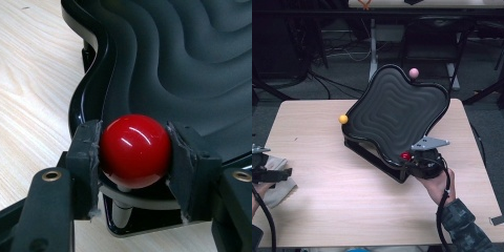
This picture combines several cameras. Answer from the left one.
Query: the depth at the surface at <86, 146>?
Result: 3.2 inches
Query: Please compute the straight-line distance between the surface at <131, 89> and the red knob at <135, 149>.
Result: 3.3 inches
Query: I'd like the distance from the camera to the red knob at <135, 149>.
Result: 3.5 inches
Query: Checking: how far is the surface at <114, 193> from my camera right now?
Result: 4.5 inches
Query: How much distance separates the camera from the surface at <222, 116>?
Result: 5.0 inches
